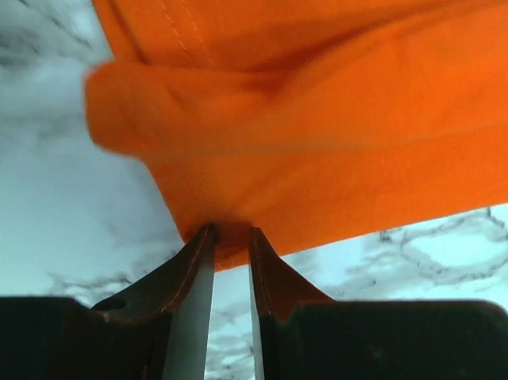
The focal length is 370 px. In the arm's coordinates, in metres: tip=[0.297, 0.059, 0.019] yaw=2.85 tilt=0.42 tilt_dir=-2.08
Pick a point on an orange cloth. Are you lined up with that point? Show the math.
Orange cloth: pixel (317, 100)
Where the gripper would land: (230, 227)
Gap right in the picture ≈ 0.031 m
Gap up in the picture ≈ 0.053 m
Picture right, in the arm's axes = (cos(yaw), sin(yaw)) = (cos(2.85), sin(2.85)) = (-0.958, 0.287)
Picture up, in the arm's axes = (-sin(yaw), cos(yaw)) = (-0.287, -0.958)
Move = gap right × picture right + gap up × picture up = 0.031 × (-0.958, 0.287) + 0.053 × (-0.287, -0.958) = (-0.045, -0.042) m
Target = tip + move = (0.297, 0.059) + (-0.045, -0.042) = (0.252, 0.017) m
Length of the move = √((-0.045)² + (-0.042)²) = 0.062 m
Lined up (within 0.02 m)? 0.062 ≥ 0.02, so no
